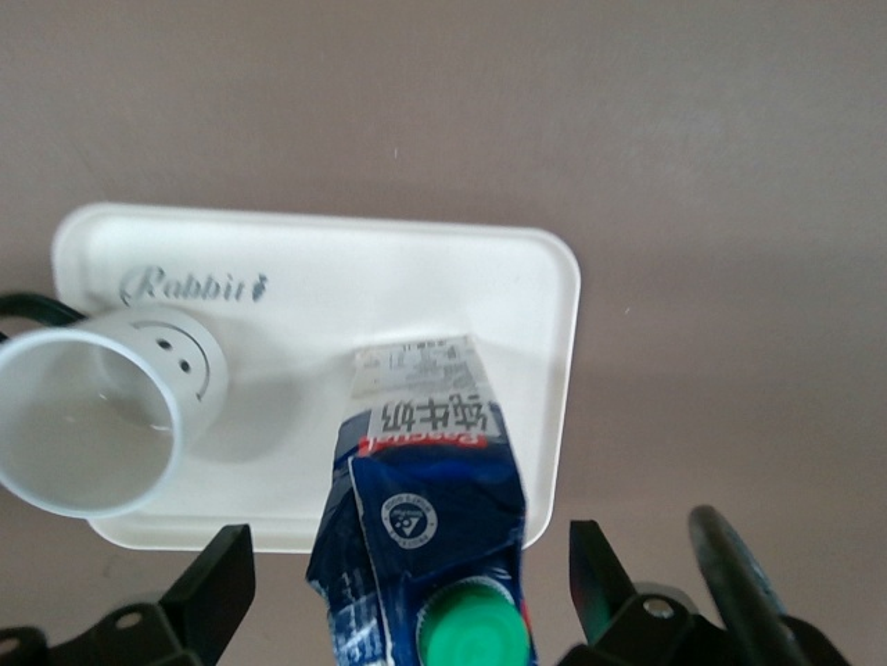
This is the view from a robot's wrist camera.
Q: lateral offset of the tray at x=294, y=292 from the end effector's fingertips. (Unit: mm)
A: left 79
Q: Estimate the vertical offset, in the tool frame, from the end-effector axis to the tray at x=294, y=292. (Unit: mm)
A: up 67
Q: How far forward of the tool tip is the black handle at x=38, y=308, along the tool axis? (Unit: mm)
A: 140
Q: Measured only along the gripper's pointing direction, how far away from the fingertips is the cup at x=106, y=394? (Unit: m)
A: 0.157
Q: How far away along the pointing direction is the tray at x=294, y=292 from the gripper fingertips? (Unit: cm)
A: 16.8
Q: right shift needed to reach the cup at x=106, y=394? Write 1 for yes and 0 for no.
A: 0
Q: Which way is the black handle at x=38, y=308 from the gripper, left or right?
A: left
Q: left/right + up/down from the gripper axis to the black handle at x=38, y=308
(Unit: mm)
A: left 214; up 59
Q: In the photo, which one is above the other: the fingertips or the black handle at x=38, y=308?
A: the black handle at x=38, y=308
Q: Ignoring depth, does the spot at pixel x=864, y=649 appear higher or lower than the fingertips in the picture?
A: lower
